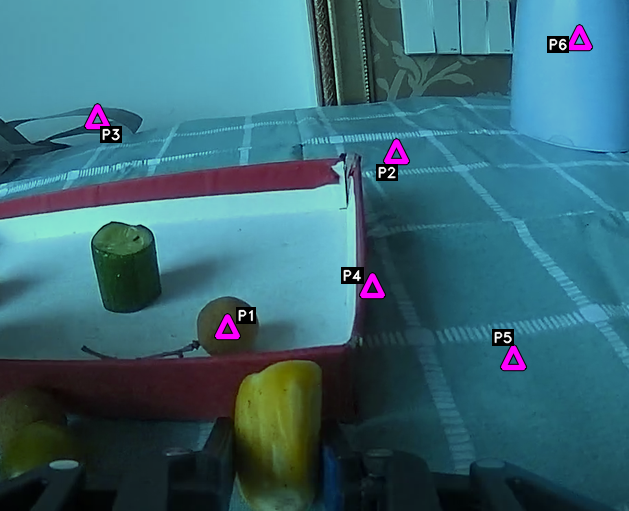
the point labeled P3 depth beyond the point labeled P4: 33 centimeters
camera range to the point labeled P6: 42 centimeters
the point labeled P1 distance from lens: 20 centimeters
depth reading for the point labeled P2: 45 centimeters
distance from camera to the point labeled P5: 20 centimeters
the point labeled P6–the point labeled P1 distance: 44 centimeters
